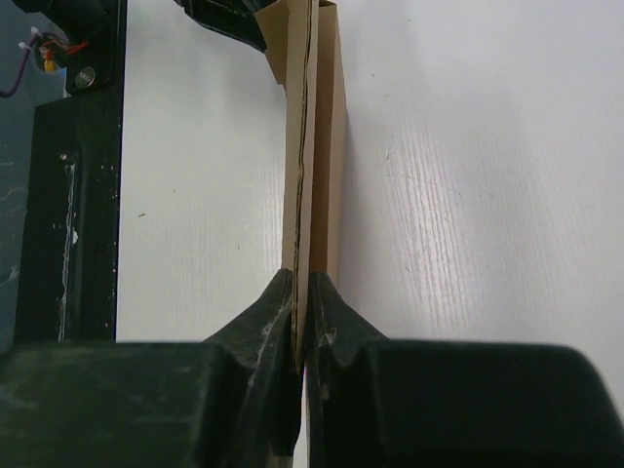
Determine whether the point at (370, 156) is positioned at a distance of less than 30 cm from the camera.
No
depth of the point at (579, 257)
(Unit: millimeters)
Approximately 301 mm
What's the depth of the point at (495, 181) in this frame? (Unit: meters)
Approximately 0.331 m
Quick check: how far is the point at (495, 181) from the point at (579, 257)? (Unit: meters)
Approximately 0.088 m
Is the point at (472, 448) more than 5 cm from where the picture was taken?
No
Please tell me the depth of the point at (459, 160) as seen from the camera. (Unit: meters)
Approximately 0.344 m
